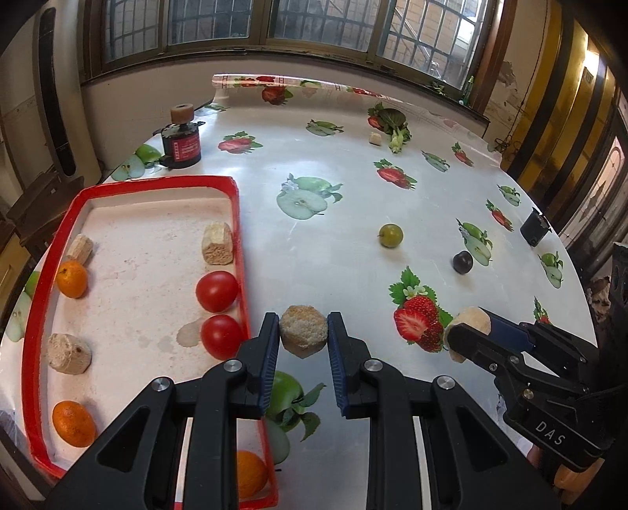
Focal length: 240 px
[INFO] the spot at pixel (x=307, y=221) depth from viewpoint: 26.8 centimeters
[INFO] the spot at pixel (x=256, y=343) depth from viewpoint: 9.7 centimeters
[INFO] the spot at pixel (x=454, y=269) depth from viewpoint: 25.6 centimeters
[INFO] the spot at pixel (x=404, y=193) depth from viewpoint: 33.9 centimeters
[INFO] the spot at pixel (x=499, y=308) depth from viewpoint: 22.9 centimeters
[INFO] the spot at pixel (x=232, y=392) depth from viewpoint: 7.1 centimeters
